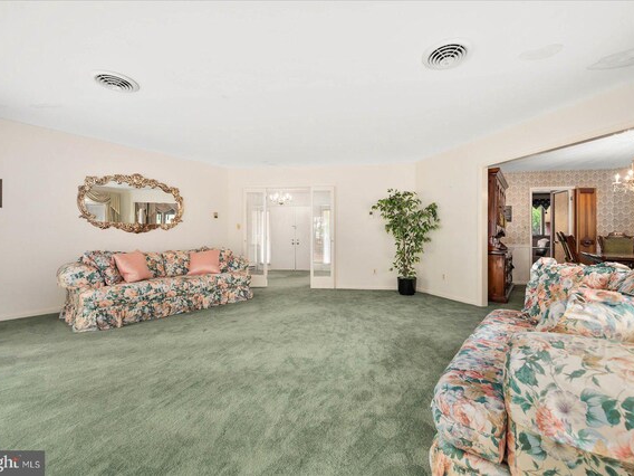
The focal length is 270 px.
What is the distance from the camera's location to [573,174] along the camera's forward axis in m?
5.64

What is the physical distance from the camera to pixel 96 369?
90.4 inches

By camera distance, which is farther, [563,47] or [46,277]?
[46,277]

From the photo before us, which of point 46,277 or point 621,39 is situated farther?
point 46,277

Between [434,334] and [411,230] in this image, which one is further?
[411,230]

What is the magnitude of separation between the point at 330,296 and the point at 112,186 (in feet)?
13.1

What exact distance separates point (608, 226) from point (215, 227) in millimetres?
8133

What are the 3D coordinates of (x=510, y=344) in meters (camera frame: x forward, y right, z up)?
(0.87, 0.64, -0.35)

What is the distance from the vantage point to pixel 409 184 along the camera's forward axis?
534cm

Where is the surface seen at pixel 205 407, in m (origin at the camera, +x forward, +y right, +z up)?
(1.77, -0.71, -1.09)

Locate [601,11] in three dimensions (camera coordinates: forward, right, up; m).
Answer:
(1.66, 1.80, 1.43)

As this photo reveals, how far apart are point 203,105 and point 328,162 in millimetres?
2798

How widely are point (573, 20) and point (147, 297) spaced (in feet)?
15.9

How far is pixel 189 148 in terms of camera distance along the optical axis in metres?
4.53

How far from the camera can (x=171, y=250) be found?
15.6 feet

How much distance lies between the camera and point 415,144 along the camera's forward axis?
424 cm

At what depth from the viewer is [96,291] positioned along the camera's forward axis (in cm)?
328

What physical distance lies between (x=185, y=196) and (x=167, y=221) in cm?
59

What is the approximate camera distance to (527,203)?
5788 millimetres

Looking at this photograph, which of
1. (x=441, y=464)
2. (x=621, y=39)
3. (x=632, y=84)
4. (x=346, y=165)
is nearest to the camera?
(x=441, y=464)

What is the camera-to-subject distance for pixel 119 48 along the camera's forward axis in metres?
2.10

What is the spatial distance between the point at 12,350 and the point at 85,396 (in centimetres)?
150

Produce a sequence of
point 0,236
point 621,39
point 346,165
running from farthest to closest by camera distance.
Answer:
1. point 346,165
2. point 0,236
3. point 621,39
